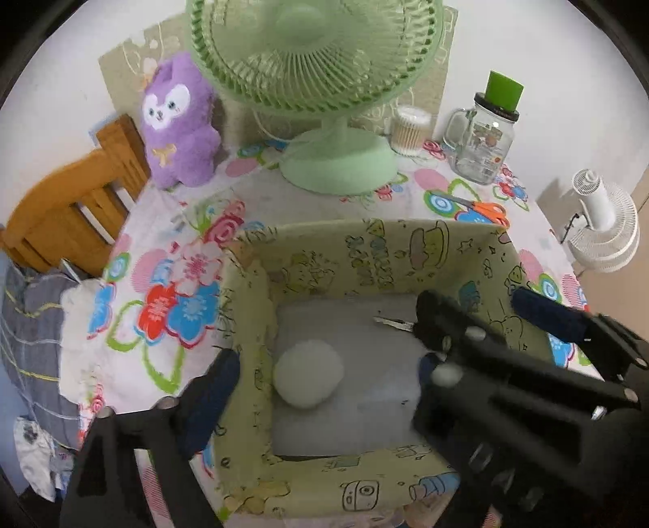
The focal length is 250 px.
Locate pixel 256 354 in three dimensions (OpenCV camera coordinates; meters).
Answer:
(-0.045, 0.044, 0.147)

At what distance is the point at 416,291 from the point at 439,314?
0.120 metres

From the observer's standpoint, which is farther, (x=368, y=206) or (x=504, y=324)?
(x=368, y=206)

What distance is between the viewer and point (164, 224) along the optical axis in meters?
0.290

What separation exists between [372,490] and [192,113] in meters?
0.419

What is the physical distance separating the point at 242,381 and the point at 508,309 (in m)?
0.179

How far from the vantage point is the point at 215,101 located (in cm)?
30.0

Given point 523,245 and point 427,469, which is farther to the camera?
point 523,245

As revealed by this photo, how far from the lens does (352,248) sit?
161 mm

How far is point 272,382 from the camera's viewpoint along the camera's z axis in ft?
0.574

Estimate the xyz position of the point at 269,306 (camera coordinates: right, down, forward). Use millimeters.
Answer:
(-44, 17, 187)

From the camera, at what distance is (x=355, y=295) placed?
20.9 cm

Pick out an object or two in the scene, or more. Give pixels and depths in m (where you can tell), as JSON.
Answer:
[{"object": "wooden chair", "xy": [73, 211]}, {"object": "white ball", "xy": [308, 373], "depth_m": 0.175}, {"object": "purple plush toy", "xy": [178, 121], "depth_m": 0.242}, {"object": "pale cartoon-print fabric box", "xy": [365, 260], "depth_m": 0.172}]

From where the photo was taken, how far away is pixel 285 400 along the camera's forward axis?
16.9 centimetres

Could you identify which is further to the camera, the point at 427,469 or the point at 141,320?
the point at 141,320

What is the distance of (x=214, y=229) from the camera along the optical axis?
0.918 feet

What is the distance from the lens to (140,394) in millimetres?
181

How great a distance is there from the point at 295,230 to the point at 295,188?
191 millimetres
